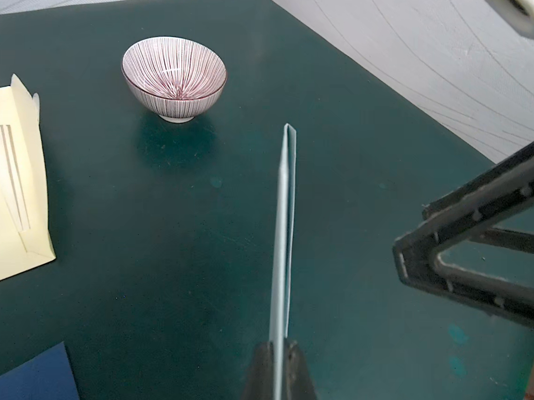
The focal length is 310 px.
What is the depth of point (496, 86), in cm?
49.1
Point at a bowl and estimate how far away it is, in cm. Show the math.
Position in the image: (174, 71)
Opposite edges: (131, 46), (214, 102)
Apparent size = √((214 - 131)² + (102 - 46)²) = 100 px
Physical size ≈ 11.5 cm
Depth = focal length · physical size / apparent size = 310 · 11.5 / 100 = 35.6 cm
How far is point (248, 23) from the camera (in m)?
0.575
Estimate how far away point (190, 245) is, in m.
0.290
